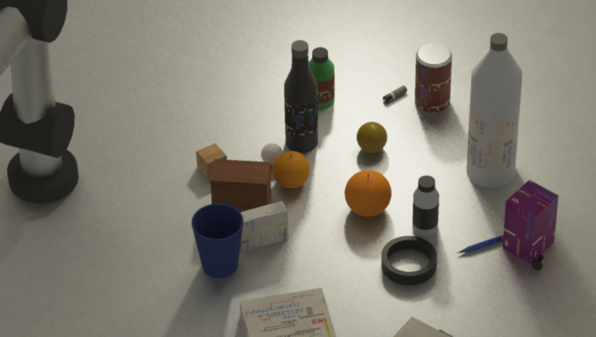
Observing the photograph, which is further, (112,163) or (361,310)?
(112,163)

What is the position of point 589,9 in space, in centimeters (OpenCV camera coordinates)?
(56.7, -31.0, 421.8)

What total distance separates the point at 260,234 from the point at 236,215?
0.08 metres

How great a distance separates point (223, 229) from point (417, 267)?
33.9 centimetres

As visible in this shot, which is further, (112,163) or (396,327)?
(112,163)

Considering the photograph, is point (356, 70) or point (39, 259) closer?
point (39, 259)

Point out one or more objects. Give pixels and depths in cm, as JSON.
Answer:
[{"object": "pen", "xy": [482, 244], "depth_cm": 375.1}, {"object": "bottle", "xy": [323, 76], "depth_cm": 396.6}]

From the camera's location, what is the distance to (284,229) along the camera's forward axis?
3.76 meters

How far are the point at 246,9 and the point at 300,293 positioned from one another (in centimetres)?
79.9

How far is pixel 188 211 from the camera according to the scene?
12.576 ft

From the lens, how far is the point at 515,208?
3.67 m

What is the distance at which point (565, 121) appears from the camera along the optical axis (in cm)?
398.8

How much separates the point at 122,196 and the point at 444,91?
0.62m

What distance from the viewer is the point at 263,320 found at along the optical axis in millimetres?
3596

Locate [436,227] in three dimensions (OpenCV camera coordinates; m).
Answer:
(0.242, 0.102, 3.780)

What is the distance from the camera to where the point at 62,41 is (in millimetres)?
4174

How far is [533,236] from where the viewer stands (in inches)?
144.84

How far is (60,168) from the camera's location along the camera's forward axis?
3858 millimetres
